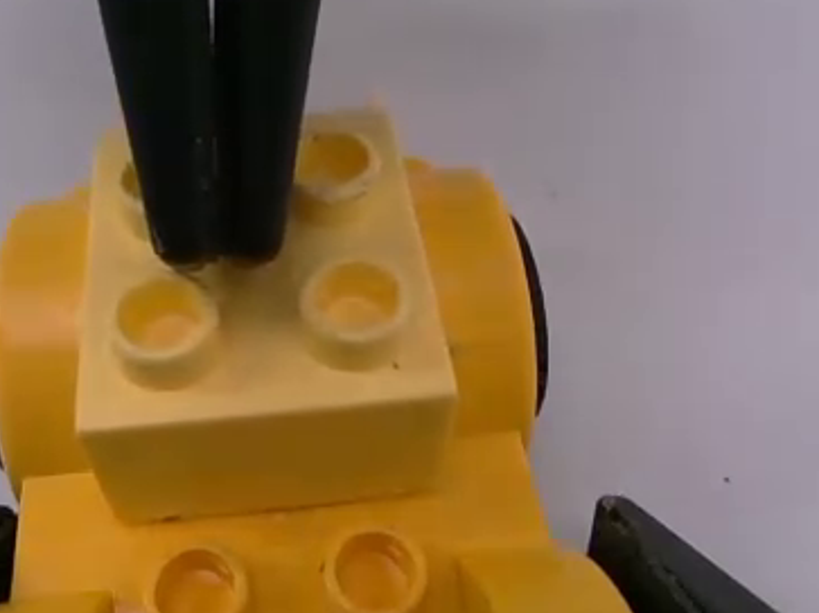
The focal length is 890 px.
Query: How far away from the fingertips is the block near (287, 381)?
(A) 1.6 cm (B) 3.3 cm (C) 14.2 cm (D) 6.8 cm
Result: (B) 3.3 cm
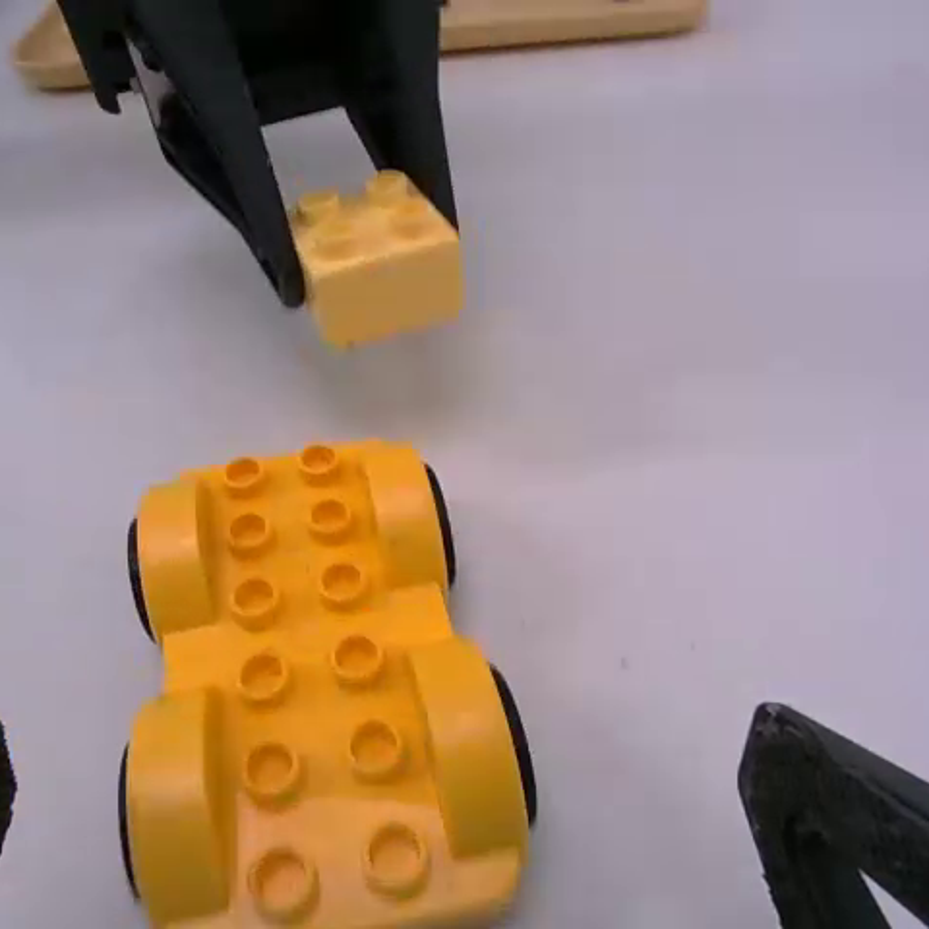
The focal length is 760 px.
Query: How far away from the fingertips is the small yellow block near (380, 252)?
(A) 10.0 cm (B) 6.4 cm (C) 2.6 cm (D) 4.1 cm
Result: (A) 10.0 cm
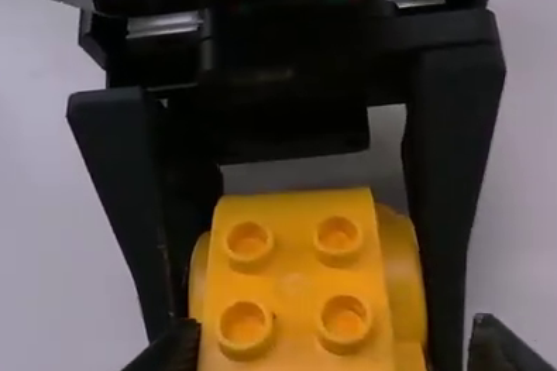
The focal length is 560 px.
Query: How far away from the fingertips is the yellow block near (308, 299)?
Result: 1.0 cm
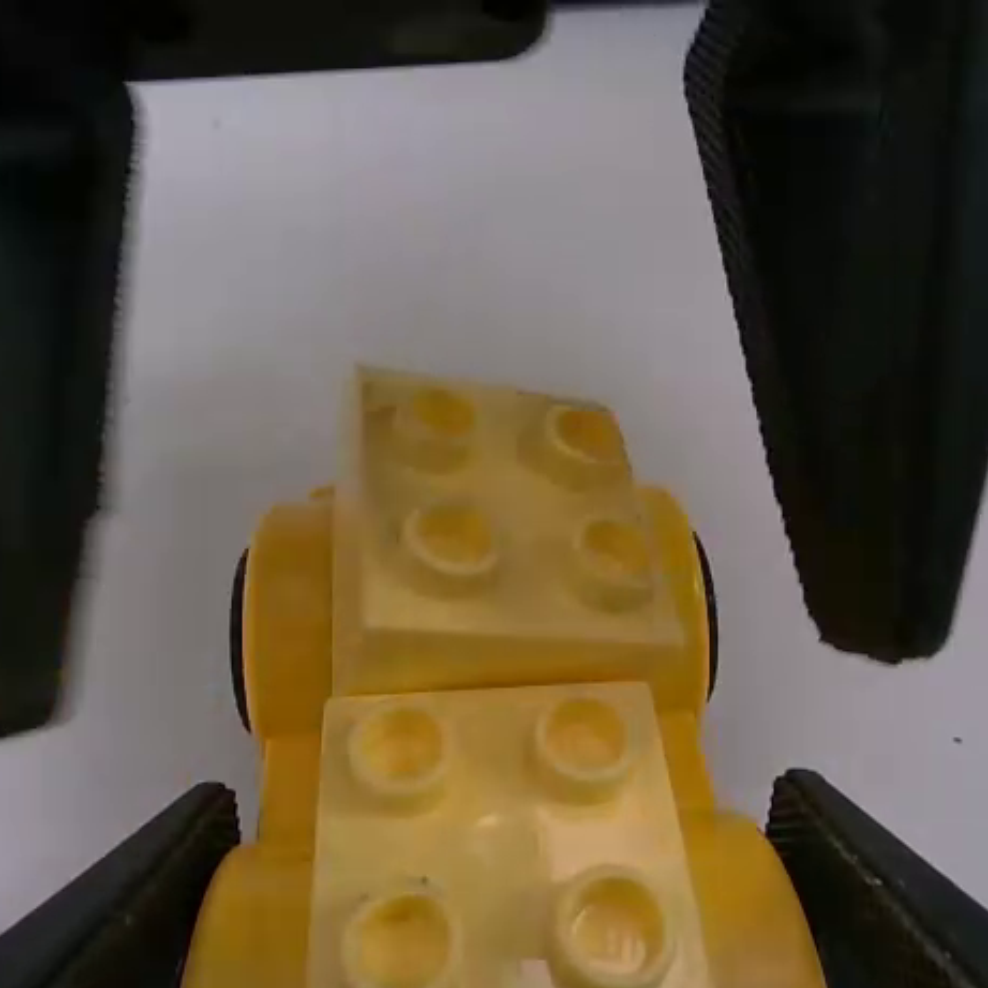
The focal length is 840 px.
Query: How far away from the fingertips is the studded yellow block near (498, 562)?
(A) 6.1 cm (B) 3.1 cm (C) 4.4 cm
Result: (B) 3.1 cm
